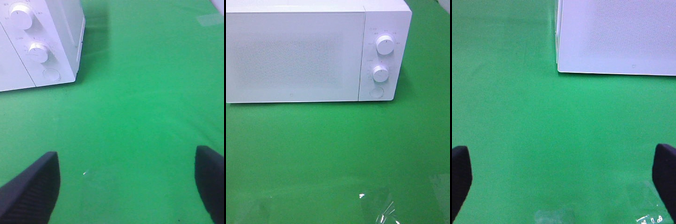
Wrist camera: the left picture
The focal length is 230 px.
- What is the depth value of the spot at pixel column 152, row 93? Answer in a sentence.
- It's roughly 49 cm from the lens.
- What margin of depth does the spot at pixel column 53, row 55 have over the spot at pixel column 165, row 201? Tell me briefly.
- Just about 13 cm.
- Camera-to-spot at pixel column 180, row 173 range? Answer in a sentence.
- That's 37 cm.
- How far away does the spot at pixel column 213, row 54 sit from the point where this was shot? Tell me briefly.
- Depth: 55 cm.
- quick check: the spot at pixel column 118, row 98 or the spot at pixel column 198, row 140 closer to cam? Tell me briefly.
- The spot at pixel column 198, row 140.
- distance from the spot at pixel column 152, row 93 to the spot at pixel column 180, row 173? Tell me briefly.
- 19 cm
